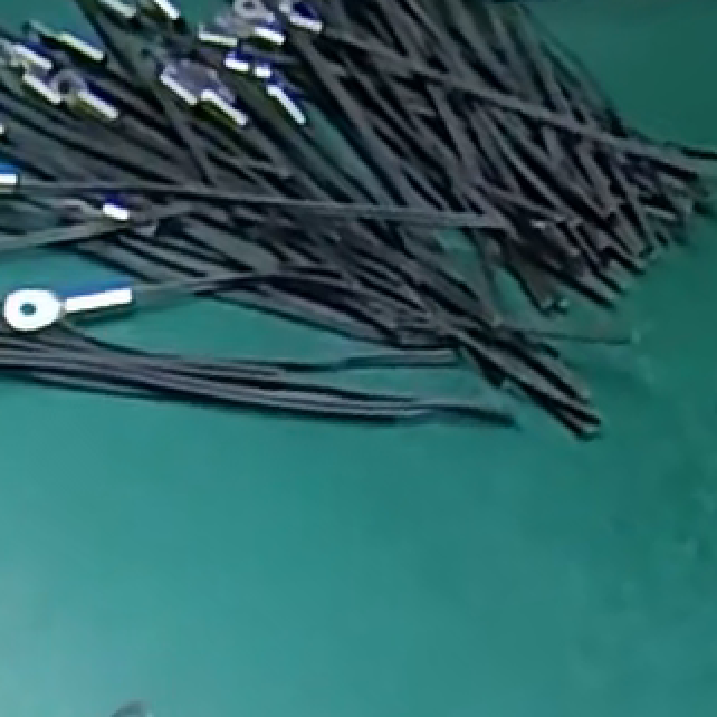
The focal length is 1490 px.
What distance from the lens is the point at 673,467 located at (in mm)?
280

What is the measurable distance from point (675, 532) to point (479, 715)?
0.053 m

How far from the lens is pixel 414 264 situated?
30.9 cm

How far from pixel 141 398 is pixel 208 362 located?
0.049ft

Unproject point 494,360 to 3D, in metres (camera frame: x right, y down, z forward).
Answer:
(0.027, 0.000, 0.292)

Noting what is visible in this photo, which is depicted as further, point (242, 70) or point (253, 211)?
point (242, 70)

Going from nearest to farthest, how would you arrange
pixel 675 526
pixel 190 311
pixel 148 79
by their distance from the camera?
pixel 675 526 < pixel 190 311 < pixel 148 79

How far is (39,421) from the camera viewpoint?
28.7cm

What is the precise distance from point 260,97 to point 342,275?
6.3cm

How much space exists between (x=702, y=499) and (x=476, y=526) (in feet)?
0.142

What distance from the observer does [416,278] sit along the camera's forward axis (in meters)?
0.308

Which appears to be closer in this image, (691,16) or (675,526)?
(675,526)

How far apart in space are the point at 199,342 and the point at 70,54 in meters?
0.092

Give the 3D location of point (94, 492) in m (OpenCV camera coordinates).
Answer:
(-0.047, 0.024, 0.275)

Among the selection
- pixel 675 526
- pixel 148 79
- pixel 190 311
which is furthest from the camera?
pixel 148 79

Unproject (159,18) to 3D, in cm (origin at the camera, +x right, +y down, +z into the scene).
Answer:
(-4.8, -8.3, 36.2)

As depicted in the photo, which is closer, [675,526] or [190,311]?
[675,526]

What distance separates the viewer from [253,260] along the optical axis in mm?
311

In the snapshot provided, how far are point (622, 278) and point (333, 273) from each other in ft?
0.199

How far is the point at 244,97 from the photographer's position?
345 millimetres

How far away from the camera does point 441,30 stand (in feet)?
1.157

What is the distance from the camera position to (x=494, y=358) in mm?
293

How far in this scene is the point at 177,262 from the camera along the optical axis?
1.018 feet
